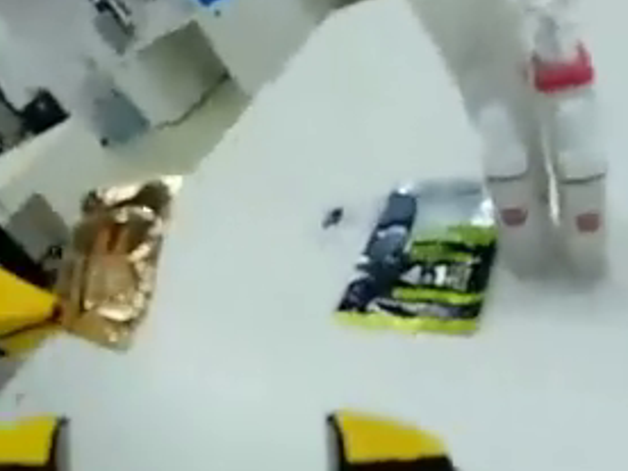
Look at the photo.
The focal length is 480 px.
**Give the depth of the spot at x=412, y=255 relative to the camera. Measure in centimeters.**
37.6 cm

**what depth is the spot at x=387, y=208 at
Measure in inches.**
17.2 in

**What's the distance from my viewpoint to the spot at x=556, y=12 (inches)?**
8.5 in

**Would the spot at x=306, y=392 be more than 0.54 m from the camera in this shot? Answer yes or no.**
No

